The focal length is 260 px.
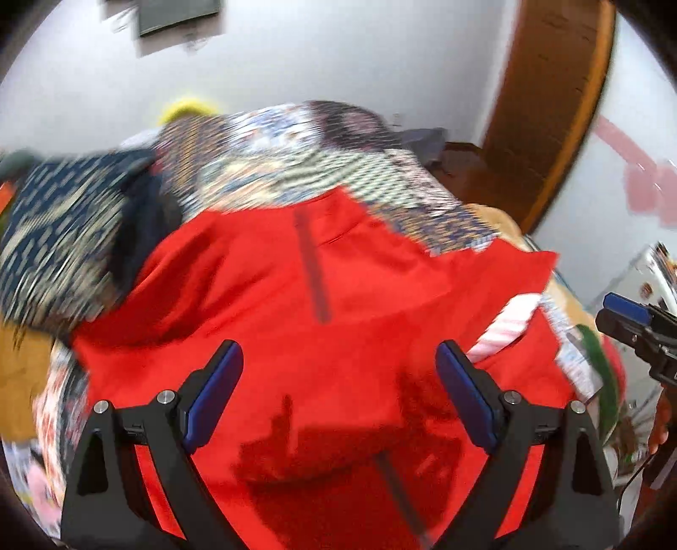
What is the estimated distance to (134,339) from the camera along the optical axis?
0.580 feet

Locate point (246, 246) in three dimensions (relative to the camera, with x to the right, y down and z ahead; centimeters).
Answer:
(-9.8, -2.8, 26.1)

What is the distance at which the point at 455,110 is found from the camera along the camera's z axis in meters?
1.513

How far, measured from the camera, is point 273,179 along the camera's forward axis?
367mm

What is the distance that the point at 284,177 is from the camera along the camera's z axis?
0.383 metres

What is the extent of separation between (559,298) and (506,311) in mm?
132

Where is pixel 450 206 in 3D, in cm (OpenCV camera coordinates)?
(21.0, -12.5, 45.1)

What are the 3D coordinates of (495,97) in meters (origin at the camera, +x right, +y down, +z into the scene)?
(1.186, -1.335, 1.372)

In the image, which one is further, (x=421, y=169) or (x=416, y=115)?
(x=416, y=115)

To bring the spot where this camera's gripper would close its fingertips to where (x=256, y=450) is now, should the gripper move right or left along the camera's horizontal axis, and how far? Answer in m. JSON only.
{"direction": "left", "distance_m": 0.067}

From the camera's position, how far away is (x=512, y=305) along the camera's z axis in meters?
0.218

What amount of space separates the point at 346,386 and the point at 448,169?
1729 mm

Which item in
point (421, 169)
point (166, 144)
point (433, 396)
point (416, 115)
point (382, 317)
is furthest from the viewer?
point (416, 115)

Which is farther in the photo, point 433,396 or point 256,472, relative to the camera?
point 433,396

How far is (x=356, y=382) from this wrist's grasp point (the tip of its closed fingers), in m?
0.110

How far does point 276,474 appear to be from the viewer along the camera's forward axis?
15.3 cm

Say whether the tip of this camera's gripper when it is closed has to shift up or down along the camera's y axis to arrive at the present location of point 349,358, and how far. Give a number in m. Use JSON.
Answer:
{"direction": "down", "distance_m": 0.046}

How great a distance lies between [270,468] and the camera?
0.511ft

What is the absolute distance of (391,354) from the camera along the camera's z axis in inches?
9.44

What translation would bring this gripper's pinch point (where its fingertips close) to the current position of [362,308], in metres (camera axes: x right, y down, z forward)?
(0.025, 0.003, 0.145)

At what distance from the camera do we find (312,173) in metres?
0.443

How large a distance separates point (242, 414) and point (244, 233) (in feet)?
0.597

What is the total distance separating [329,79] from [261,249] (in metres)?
1.292

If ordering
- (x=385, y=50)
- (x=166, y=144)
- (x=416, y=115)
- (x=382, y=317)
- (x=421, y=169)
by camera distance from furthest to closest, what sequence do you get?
(x=416, y=115) → (x=385, y=50) → (x=421, y=169) → (x=166, y=144) → (x=382, y=317)

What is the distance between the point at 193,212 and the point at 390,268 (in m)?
0.297

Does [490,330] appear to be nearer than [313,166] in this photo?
Yes

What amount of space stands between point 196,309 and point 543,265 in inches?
15.24
